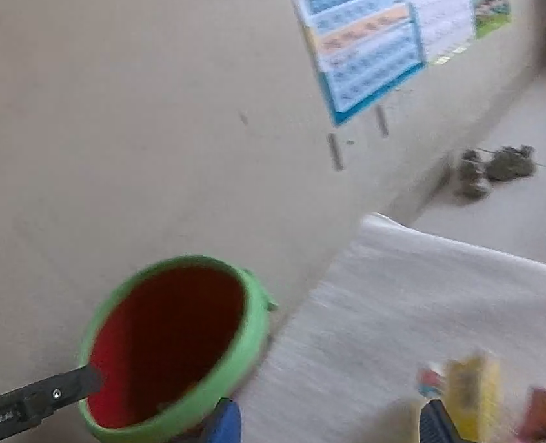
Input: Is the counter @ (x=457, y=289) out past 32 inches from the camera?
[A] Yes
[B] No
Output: B
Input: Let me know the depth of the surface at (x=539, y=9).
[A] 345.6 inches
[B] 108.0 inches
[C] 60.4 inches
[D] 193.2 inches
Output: C
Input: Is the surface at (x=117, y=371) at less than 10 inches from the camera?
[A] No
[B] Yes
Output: A
